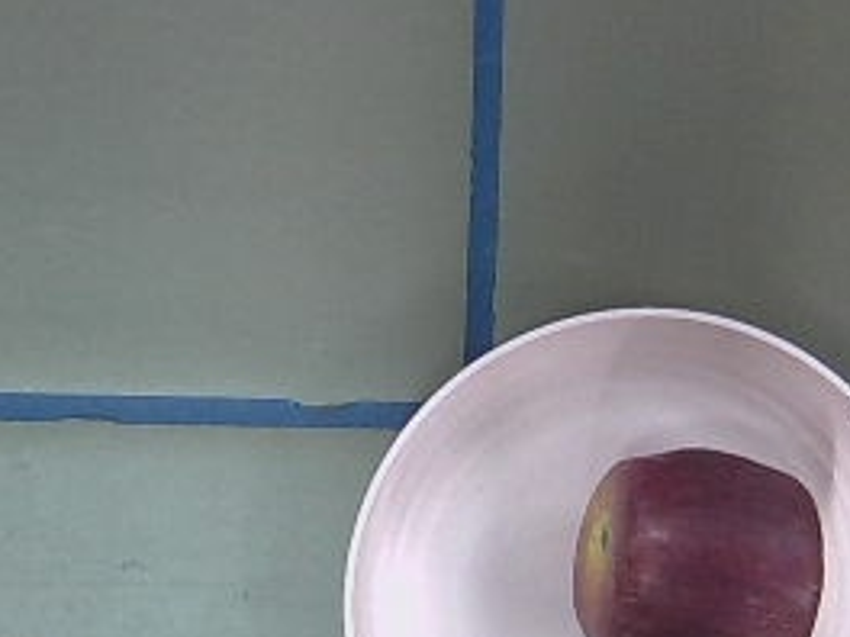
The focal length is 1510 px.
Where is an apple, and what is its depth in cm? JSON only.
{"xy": [706, 574], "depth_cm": 43.7}
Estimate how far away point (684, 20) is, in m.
0.500
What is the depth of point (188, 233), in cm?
51.0
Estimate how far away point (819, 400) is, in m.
0.492
